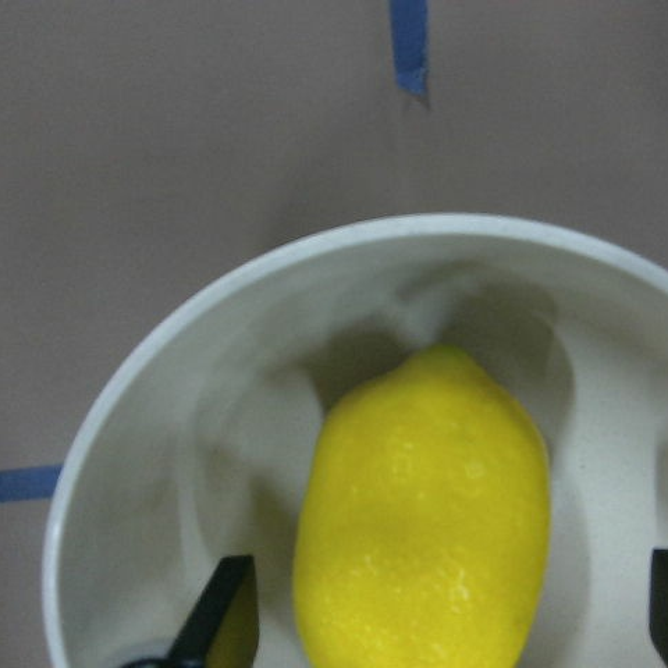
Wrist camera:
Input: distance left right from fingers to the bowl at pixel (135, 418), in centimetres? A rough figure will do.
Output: 6 to the left
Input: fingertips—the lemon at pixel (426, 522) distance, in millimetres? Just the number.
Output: 36
